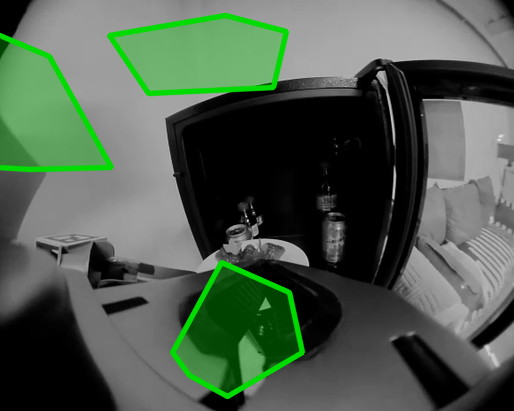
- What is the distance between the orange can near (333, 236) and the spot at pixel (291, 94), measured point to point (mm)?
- 280 mm.
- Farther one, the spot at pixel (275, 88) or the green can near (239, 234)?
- The green can near (239, 234).
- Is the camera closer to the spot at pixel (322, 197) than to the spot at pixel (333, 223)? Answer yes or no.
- No.
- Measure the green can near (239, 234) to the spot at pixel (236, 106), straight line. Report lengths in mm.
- 244 mm.
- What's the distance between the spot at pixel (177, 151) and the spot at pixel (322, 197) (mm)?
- 324 mm.
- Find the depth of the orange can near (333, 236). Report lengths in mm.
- 266 mm.
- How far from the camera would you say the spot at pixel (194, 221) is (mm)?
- 245 mm.
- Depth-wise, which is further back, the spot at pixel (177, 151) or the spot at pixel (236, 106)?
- The spot at pixel (177, 151).
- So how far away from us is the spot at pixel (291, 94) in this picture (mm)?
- 144 mm.
